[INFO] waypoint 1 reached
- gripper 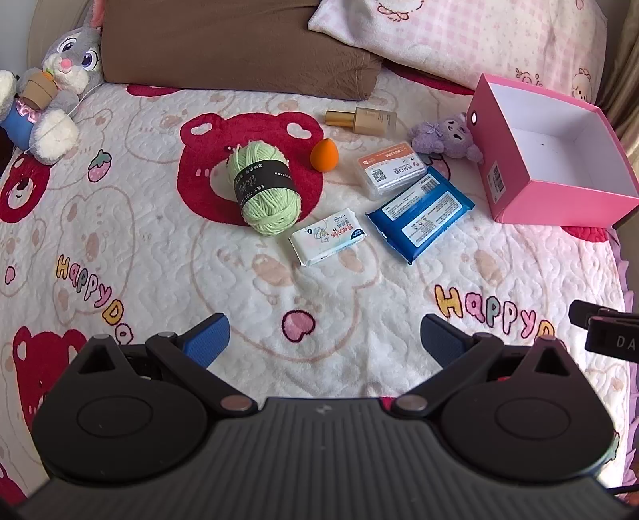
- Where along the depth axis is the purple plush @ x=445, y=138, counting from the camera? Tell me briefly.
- Roughly 0.390 m.
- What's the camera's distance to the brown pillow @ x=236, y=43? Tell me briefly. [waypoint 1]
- About 0.415 m from the camera.
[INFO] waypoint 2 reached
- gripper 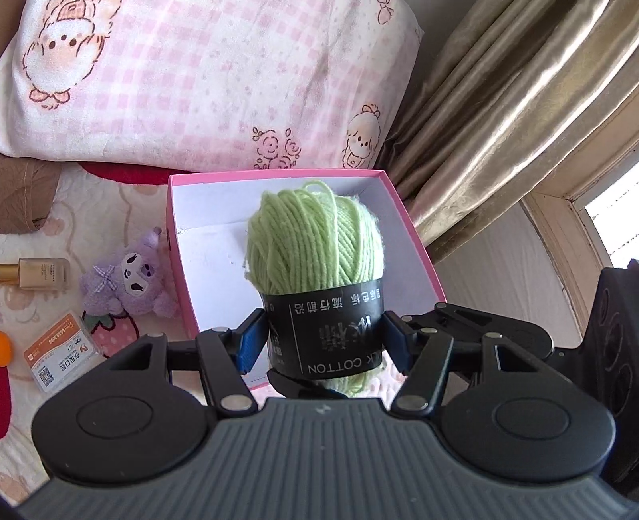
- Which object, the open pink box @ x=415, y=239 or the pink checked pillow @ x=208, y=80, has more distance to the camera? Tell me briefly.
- That's the open pink box.
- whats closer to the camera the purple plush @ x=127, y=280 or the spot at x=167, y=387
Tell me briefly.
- The spot at x=167, y=387 is closest.
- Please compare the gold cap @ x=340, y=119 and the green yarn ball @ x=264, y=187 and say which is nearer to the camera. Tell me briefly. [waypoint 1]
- It's the green yarn ball.
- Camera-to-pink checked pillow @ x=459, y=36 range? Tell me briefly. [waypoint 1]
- The camera is 0.379 m from the pink checked pillow @ x=459, y=36.
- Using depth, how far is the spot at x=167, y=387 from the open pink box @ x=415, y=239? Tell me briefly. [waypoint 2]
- Around 0.351 m.
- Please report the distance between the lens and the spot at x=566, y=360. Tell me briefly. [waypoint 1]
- Estimated at 0.064 m.
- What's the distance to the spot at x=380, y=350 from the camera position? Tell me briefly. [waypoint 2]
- Estimated at 0.132 m.
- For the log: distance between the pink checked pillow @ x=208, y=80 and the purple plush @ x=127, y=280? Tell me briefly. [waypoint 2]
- They're about 0.243 m apart.
